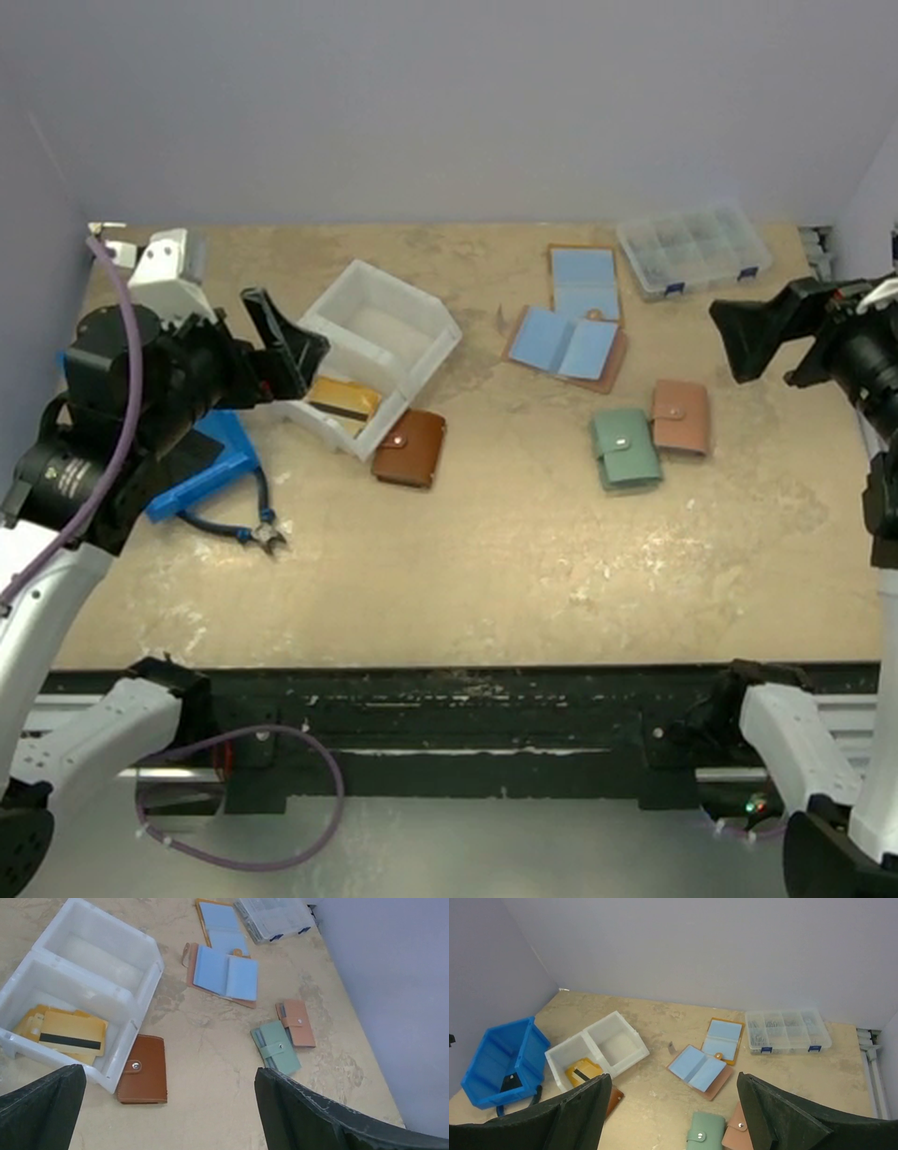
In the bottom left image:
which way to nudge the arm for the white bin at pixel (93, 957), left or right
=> Left.
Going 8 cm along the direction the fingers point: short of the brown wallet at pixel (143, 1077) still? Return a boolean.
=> True
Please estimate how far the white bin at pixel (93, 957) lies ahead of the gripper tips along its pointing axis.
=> 34.8 cm.
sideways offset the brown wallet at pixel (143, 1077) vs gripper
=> 5.6 cm to the left.
